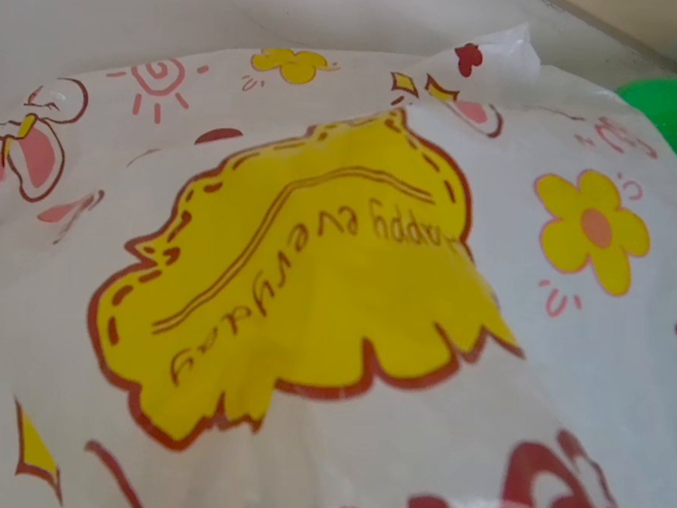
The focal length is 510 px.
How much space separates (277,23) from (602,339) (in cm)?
26.3

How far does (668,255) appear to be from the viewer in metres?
0.190

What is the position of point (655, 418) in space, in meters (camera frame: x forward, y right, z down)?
(0.169, 0.087, 0.044)

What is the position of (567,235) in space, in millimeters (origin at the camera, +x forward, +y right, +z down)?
(172, 65, -5)

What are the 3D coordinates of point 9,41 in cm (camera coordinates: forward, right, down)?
(24.1, -17.4, -10.6)

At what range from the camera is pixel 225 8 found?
318 millimetres

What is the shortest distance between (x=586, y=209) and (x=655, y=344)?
0.137ft

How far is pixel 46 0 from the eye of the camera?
25.7cm

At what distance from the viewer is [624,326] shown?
17.3cm

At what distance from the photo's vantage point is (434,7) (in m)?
0.415

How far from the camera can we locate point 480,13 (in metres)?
0.440

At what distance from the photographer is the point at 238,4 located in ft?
1.063

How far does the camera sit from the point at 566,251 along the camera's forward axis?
0.558 feet

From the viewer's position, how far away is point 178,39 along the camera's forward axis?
0.972 ft

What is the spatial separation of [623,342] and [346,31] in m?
0.269
